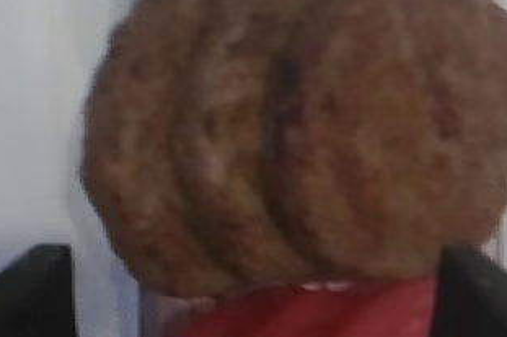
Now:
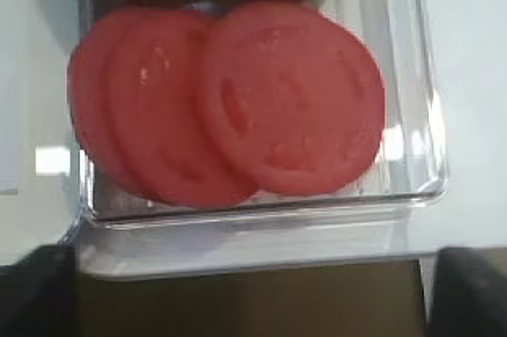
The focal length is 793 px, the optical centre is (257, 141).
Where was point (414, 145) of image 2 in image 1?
out of view
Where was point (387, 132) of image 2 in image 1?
out of view
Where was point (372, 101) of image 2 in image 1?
out of view
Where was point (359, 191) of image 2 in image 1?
out of view
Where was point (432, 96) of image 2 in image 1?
out of view
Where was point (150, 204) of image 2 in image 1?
out of view
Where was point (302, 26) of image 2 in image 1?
hidden
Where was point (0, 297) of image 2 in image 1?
on the gripper
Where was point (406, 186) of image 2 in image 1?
out of view
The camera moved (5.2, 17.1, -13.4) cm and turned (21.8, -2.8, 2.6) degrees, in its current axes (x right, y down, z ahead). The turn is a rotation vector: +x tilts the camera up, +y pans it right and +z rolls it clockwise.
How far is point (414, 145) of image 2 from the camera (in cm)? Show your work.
Match in image 1: out of view, so can't triangulate
Depth by eye ≈ 33.6 cm
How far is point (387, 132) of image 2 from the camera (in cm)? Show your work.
Match in image 1: out of view, so can't triangulate
Depth by eye ≈ 33.9 cm
